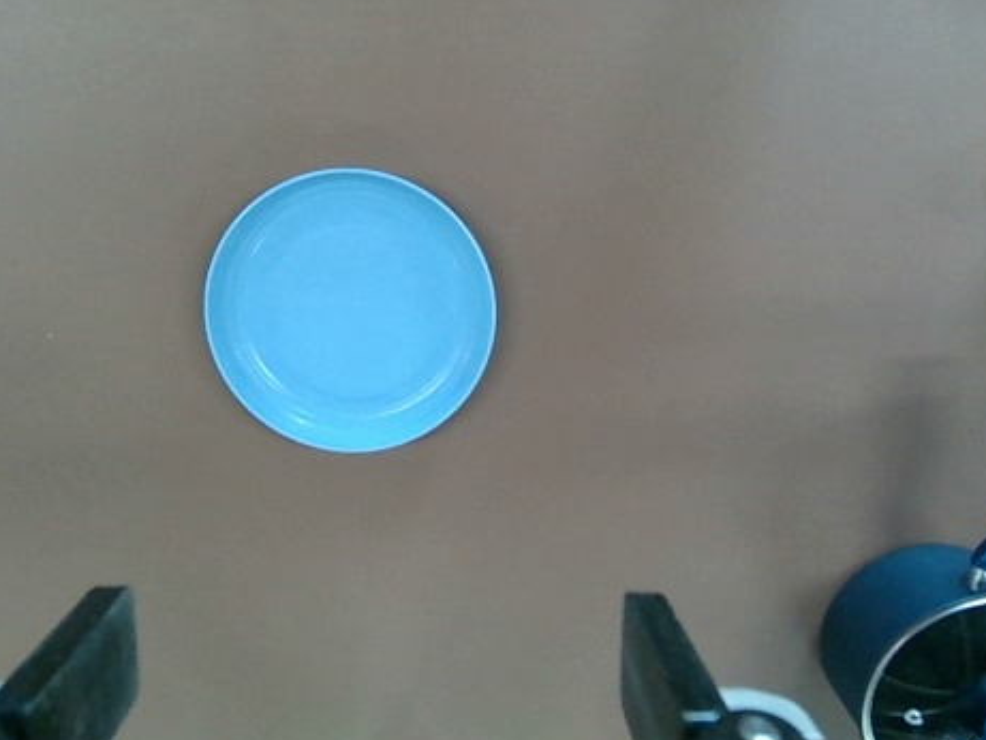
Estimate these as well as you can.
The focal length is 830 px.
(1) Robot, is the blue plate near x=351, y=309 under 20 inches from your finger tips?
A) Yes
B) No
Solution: A) Yes
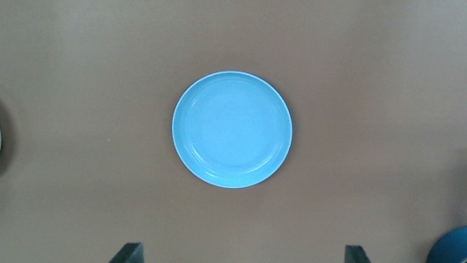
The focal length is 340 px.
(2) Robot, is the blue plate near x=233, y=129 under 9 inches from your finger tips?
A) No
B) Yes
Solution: A) No
